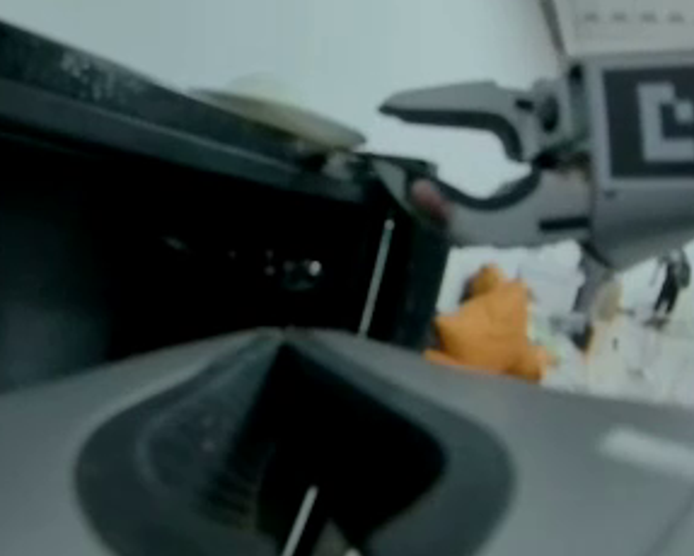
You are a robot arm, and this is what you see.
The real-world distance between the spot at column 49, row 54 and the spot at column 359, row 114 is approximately 772 mm.
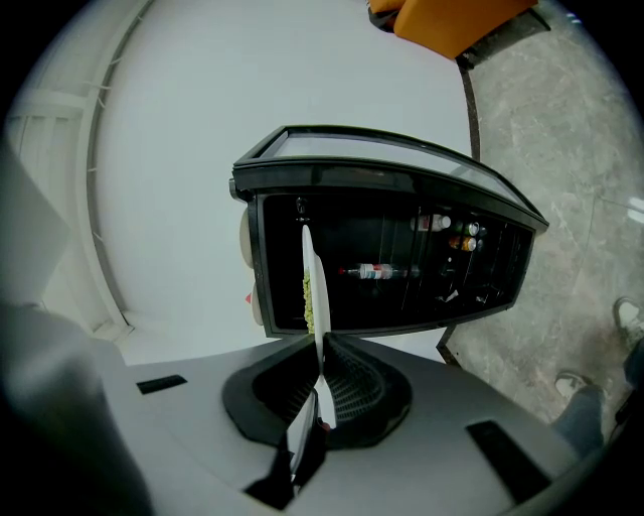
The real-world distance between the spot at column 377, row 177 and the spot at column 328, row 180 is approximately 80 mm.
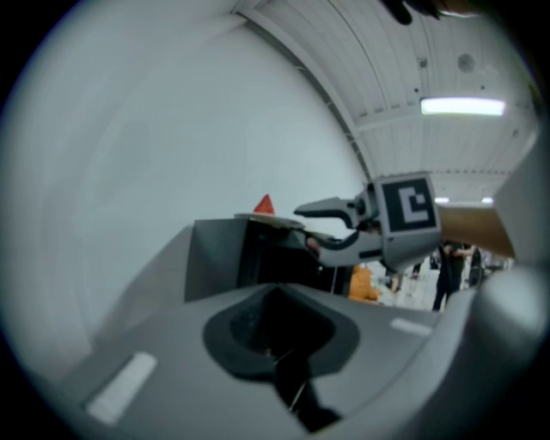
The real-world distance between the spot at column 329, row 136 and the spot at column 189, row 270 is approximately 1639 mm.
